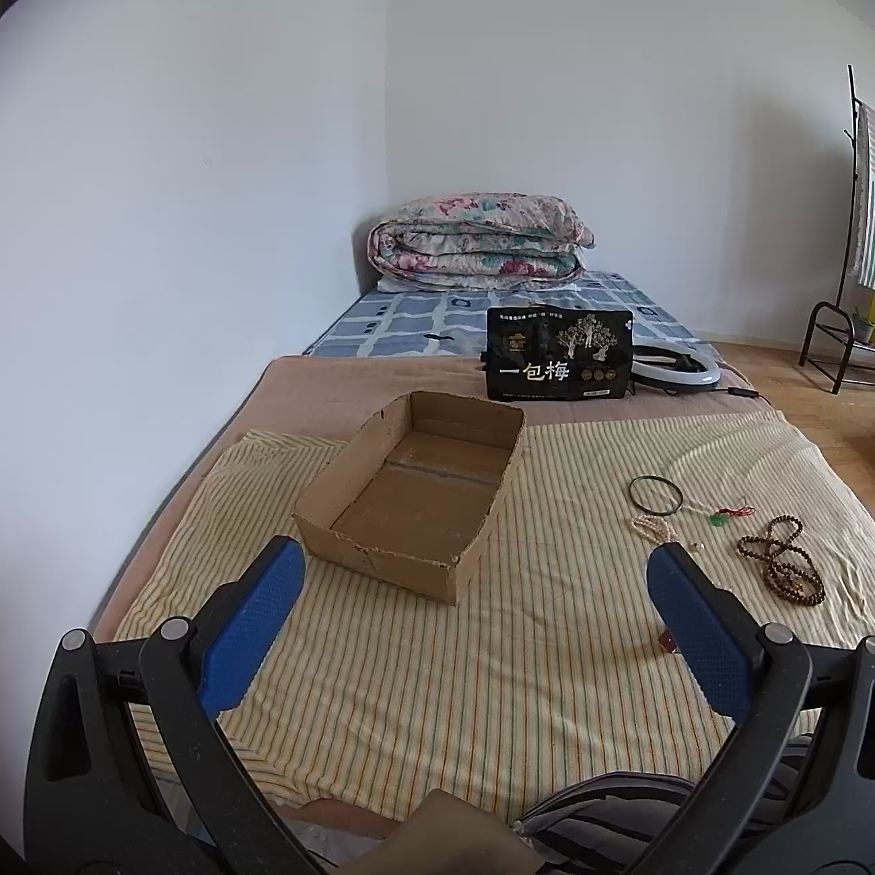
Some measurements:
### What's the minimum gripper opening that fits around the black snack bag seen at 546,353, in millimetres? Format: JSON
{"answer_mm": 147}

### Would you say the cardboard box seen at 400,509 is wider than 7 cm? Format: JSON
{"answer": true}

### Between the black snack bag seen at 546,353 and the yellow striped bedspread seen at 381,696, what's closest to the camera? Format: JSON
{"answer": "yellow striped bedspread"}

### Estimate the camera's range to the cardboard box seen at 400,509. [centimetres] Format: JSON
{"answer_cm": 44.0}

